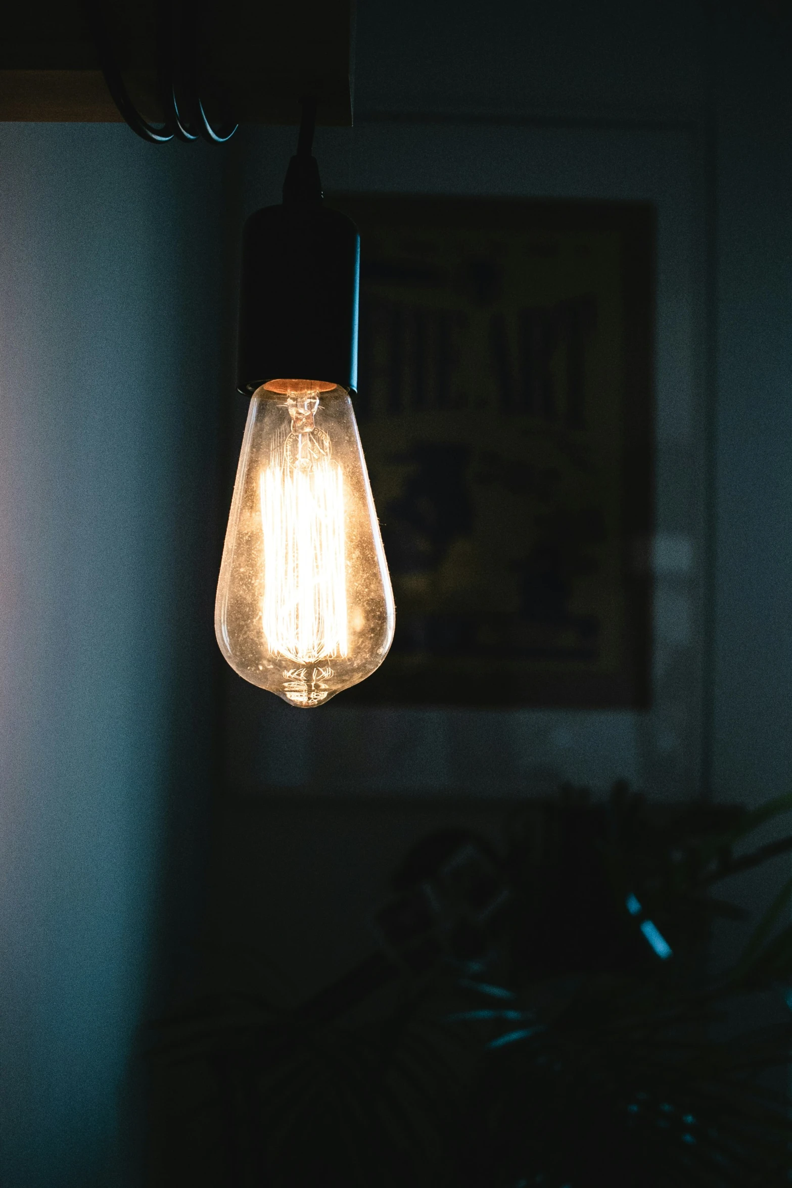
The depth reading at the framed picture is 1081 mm.
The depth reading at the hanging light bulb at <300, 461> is 355 mm.
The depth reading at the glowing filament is 353 mm.
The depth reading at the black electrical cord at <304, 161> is 323 mm.
